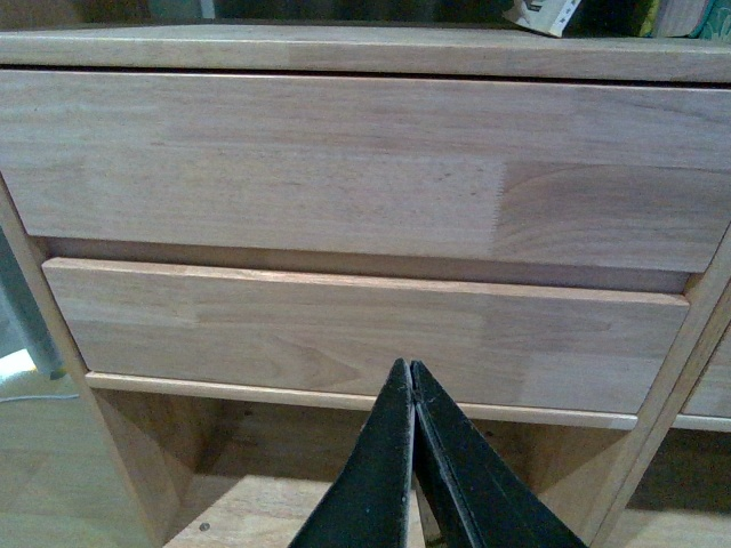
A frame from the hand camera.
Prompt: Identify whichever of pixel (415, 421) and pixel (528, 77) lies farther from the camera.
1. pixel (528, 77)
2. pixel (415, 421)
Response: 1. pixel (528, 77)

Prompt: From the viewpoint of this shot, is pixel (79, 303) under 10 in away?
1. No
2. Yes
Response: 1. No

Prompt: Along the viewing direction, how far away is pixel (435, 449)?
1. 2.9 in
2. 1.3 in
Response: 1. 2.9 in

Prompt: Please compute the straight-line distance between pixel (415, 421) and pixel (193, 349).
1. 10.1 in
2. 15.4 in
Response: 2. 15.4 in

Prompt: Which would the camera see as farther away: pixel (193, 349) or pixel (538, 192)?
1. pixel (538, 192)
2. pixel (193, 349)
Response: 2. pixel (193, 349)

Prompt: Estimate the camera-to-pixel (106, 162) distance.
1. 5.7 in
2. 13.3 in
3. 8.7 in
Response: 2. 13.3 in

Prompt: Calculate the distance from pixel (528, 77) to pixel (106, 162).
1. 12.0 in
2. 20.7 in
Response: 1. 12.0 in

